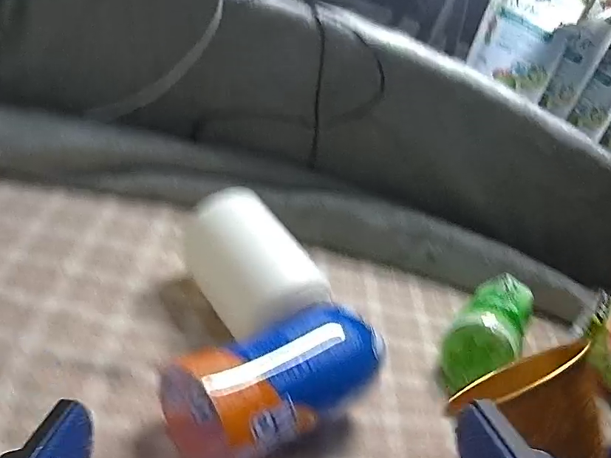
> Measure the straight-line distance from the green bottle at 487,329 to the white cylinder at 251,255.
roughly 18 cm
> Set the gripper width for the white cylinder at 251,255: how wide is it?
roughly 7 cm
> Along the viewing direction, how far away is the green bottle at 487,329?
roughly 30 cm
